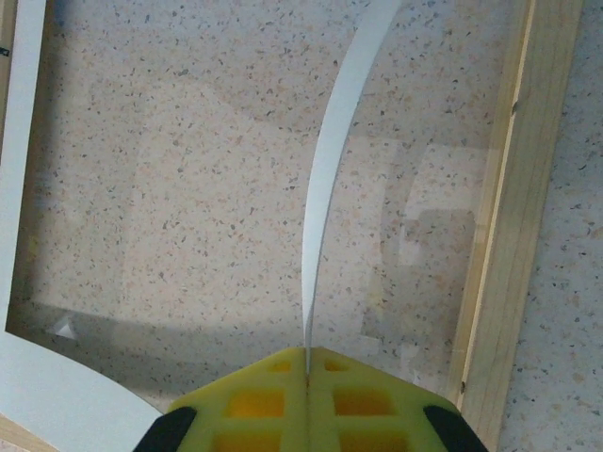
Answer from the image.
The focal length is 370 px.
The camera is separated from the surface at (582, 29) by 170 millimetres.
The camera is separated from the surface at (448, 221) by 187 millimetres.
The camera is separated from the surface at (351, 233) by 201 millimetres.
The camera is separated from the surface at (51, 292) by 260 millimetres.
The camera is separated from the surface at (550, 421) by 175 millimetres.
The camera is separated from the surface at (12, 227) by 270 millimetres.
